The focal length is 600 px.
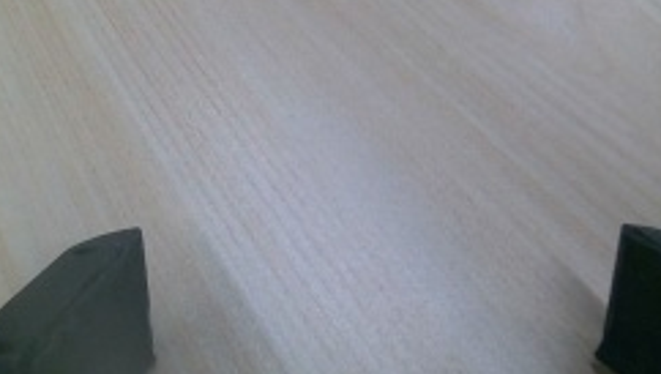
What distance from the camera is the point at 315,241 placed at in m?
0.114

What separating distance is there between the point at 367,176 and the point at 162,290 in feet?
0.151

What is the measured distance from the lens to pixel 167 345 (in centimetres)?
10.4

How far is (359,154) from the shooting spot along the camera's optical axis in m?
0.125

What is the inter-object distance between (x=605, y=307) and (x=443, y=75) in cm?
6.1

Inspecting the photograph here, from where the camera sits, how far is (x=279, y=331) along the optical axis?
10.4 cm

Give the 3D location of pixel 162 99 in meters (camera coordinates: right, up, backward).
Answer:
(-0.037, 0.019, -0.134)

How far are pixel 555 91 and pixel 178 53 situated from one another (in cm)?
8.6

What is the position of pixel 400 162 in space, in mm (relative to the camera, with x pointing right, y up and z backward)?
(14, 5, -124)

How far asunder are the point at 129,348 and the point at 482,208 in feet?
0.231

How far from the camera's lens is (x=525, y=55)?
139 millimetres

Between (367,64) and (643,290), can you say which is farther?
(367,64)

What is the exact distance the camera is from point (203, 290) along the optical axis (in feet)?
0.357

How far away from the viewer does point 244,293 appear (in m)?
0.109

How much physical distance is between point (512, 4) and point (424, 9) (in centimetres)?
2.2

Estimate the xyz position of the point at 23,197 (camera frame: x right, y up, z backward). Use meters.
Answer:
(-0.063, -0.002, -0.120)

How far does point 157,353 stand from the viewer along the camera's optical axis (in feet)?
0.338

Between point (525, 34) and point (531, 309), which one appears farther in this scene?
point (525, 34)

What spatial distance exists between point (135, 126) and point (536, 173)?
0.280ft

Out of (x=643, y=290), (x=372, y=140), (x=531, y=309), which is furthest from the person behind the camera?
(x=372, y=140)

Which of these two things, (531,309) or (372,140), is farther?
(372,140)

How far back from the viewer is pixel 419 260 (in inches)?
4.39

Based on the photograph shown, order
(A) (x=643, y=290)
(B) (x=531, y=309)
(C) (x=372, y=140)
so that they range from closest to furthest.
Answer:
(A) (x=643, y=290), (B) (x=531, y=309), (C) (x=372, y=140)
